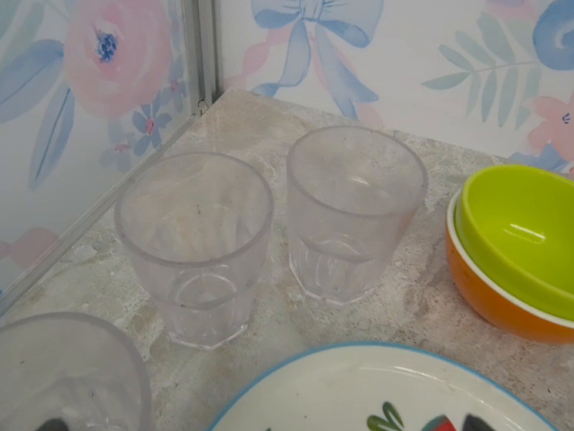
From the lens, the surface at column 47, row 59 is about 11.6 inches away.
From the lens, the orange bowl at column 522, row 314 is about 8.9 inches away.
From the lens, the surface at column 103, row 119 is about 14.6 inches away.
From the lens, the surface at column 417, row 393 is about 8.1 inches away.
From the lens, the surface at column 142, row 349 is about 9.7 inches away.
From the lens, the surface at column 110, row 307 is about 10.4 inches away.
